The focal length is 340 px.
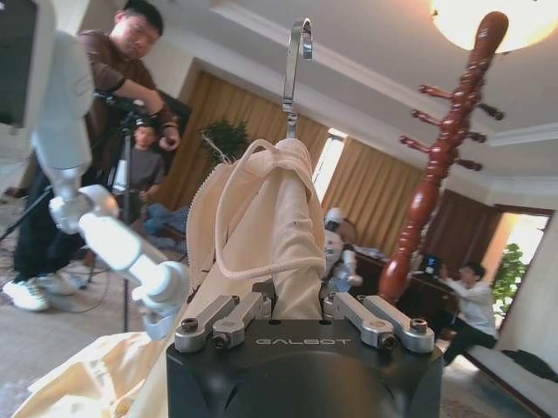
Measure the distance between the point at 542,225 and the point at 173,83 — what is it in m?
4.974

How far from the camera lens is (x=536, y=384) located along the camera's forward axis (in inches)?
114.40

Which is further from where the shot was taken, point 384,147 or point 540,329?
point 384,147

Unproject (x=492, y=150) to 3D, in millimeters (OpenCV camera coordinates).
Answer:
(2637, -747, 4122)

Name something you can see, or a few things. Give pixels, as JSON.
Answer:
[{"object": "clothes", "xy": [262, 219]}, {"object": "hook", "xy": [293, 60]}]

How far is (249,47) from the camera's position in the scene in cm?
406.2

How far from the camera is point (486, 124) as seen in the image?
377.3 centimetres

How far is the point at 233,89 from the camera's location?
520.9 cm

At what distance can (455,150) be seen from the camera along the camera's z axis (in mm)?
1008

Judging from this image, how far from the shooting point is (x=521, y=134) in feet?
11.714

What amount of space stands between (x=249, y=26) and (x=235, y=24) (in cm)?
19.7

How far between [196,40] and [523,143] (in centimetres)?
403.2

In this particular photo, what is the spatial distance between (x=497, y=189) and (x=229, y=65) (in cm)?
424.7

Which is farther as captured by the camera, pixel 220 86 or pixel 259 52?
pixel 220 86

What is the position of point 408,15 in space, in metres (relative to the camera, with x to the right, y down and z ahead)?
(0.993, -1.472, 2.529)

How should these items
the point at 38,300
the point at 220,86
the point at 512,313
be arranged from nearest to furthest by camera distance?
the point at 38,300 < the point at 512,313 < the point at 220,86

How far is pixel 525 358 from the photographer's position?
135.85 inches

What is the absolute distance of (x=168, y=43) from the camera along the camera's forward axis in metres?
4.376
